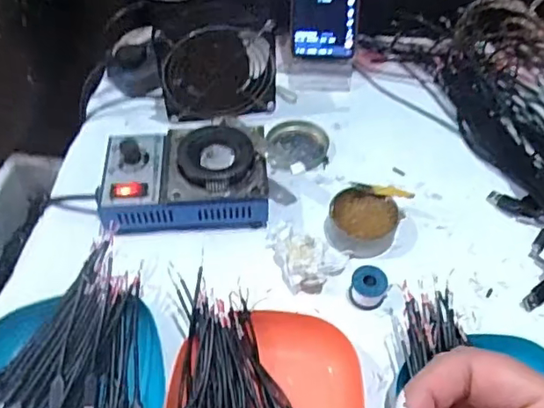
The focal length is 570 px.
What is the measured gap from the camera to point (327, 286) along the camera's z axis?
1.624 feet

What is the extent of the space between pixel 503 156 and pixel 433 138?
2.90 inches

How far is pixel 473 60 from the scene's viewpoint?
658 millimetres

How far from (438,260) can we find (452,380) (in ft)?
1.010

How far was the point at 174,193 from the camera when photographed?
50.7 cm

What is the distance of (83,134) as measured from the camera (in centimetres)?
60.8

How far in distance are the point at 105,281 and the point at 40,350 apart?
0.219 feet

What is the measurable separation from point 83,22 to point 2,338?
16.85 inches

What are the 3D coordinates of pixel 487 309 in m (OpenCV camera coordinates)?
(0.186, 0.091, 0.479)

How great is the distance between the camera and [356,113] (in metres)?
0.626

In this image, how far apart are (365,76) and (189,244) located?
0.310 meters

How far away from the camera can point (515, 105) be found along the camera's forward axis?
0.620 m

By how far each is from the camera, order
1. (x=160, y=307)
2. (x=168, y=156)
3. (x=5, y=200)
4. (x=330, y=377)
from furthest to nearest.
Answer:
1. (x=5, y=200)
2. (x=168, y=156)
3. (x=160, y=307)
4. (x=330, y=377)

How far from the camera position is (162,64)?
1.852 feet

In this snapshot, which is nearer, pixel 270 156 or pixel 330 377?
pixel 330 377

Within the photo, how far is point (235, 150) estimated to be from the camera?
521 mm

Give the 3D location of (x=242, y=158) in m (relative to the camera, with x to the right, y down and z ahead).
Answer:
(-0.026, -0.041, 0.520)

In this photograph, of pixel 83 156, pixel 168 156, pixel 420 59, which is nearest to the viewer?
pixel 168 156

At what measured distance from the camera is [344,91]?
654 mm

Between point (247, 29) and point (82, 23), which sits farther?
point (82, 23)

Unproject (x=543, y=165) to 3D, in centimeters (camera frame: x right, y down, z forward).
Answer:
(27.7, -3.9, 56.4)

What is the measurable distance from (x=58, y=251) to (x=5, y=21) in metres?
0.348
